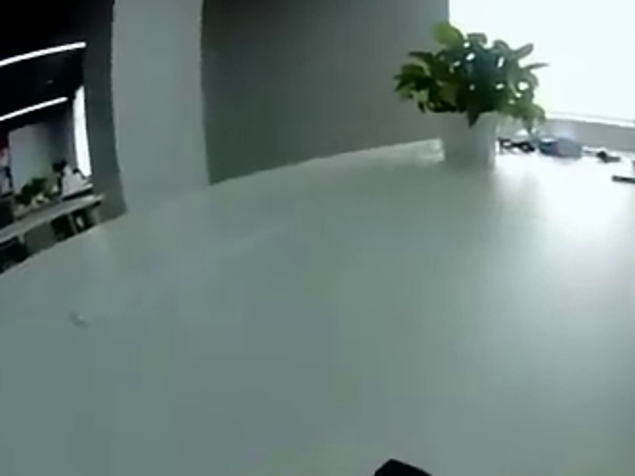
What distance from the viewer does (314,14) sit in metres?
2.685

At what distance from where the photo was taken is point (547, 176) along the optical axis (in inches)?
27.53

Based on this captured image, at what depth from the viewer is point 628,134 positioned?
164.2 cm

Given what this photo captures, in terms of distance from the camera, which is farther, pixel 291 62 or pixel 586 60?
pixel 291 62

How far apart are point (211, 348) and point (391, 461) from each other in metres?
0.149

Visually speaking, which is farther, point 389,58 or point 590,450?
point 389,58

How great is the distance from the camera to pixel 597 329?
0.186m

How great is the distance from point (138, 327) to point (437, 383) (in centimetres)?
23.0

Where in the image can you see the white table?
(289, 320)

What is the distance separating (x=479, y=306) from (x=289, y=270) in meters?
0.169

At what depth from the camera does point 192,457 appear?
0.501ft

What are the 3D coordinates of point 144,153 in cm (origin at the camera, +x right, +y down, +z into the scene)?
(-115.1, -56.6, 244.2)

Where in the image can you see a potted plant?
(471, 83)

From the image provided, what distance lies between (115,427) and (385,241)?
28.9 centimetres

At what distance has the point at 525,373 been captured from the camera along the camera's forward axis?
166mm

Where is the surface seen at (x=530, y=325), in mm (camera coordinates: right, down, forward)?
(121, 49, 205)

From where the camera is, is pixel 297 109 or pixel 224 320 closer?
pixel 224 320

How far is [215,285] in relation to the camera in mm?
346

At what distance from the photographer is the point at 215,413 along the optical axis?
0.592 ft
